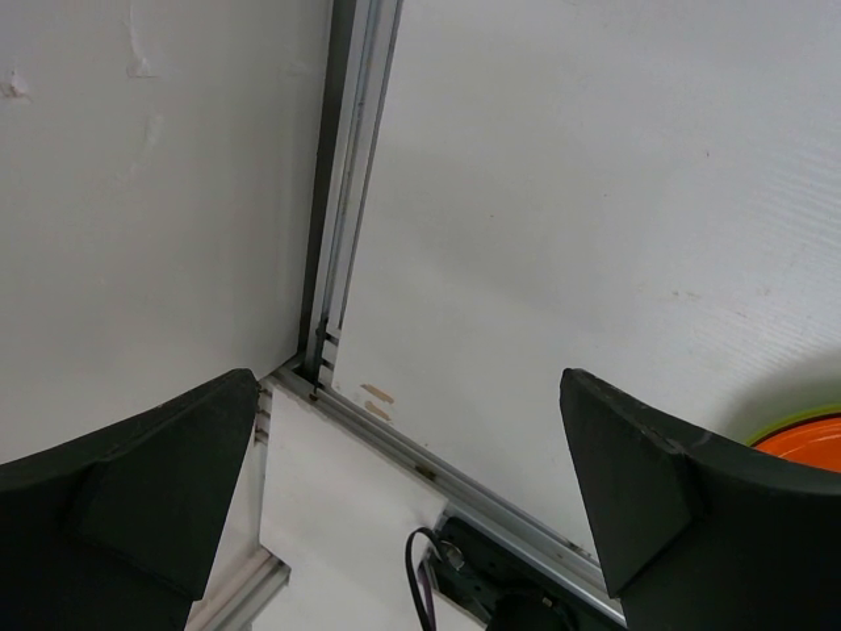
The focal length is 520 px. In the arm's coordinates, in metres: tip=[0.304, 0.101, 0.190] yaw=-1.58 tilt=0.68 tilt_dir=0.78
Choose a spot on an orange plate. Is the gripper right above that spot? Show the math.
Orange plate: pixel (810, 443)
Going straight down, the gripper lands at: (569, 237)
Offset right in the image ~ 0.130 m
Offset up in the image ~ -0.078 m
Image right, in the arm's axes = (cos(yaw), sin(yaw)) = (cos(-1.58), sin(-1.58)) = (-0.009, -1.000)
Image up, in the arm's axes = (-sin(yaw), cos(yaw)) = (1.000, -0.009)
Move = offset right * image right + offset up * image up = 0.130 * (-0.009, -1.000) + (-0.078) * (1.000, -0.009) = (-0.079, -0.129) m
Target = tip + move = (0.304, 0.101) + (-0.079, -0.129) = (0.225, -0.028) m
Length of the move = sqrt((-0.079)**2 + (-0.129)**2) = 0.151 m
Lined up (within 0.02 m)? 0.151 >= 0.02, so no
